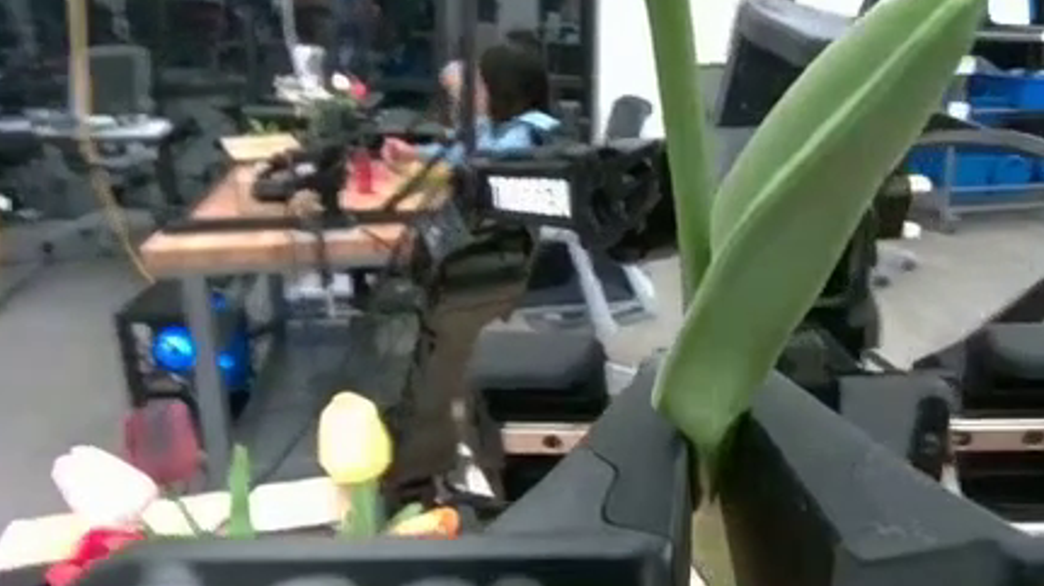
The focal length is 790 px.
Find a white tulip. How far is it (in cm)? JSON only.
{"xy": [107, 490], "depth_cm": 37.6}
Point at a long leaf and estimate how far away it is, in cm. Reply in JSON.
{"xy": [834, 139], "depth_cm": 7.6}
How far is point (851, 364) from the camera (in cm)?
24.7
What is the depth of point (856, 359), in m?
0.250
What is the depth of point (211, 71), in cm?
433.1
